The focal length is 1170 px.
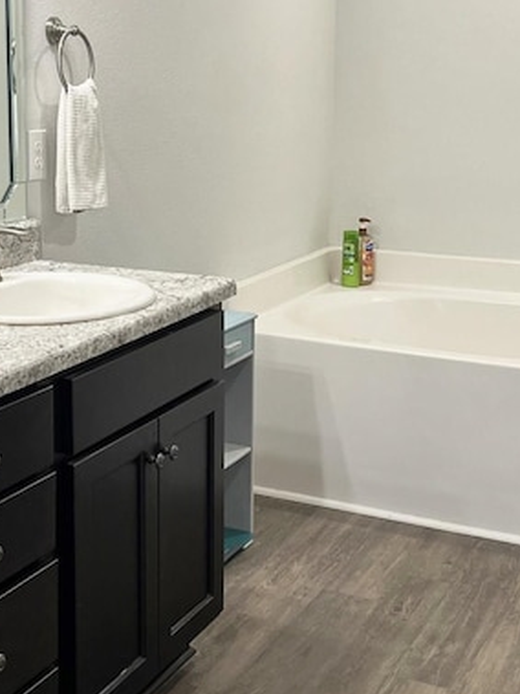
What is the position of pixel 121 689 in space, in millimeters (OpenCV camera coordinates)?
(-263, 642, 2273)

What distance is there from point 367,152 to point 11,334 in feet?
8.45

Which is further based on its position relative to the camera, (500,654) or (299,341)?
(299,341)

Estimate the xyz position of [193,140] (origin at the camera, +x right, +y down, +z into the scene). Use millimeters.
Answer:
(-193, -599, 3353)

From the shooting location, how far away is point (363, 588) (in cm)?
307

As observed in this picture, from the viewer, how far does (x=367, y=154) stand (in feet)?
14.3

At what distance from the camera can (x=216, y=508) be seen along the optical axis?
2562 millimetres

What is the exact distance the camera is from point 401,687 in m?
2.61

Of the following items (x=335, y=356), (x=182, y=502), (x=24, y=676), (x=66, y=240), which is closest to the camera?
(x=24, y=676)

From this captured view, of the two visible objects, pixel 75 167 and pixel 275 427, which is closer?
pixel 75 167

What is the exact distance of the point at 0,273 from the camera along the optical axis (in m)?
2.51

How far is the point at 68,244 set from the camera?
285 cm

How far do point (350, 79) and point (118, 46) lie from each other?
157cm

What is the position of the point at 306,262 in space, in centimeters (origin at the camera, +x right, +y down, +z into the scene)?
(17, -31, 422)

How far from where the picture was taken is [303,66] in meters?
4.06

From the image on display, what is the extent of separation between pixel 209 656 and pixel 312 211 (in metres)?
2.01

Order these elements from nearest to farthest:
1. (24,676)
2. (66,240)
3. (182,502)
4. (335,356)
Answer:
(24,676) < (182,502) < (66,240) < (335,356)

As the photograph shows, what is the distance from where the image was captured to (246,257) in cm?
380

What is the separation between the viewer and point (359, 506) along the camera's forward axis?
3588 mm

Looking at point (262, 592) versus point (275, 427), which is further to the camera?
point (275, 427)

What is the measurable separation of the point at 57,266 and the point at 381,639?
3.76 ft

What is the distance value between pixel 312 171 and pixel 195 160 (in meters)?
0.97

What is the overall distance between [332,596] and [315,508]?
603 mm
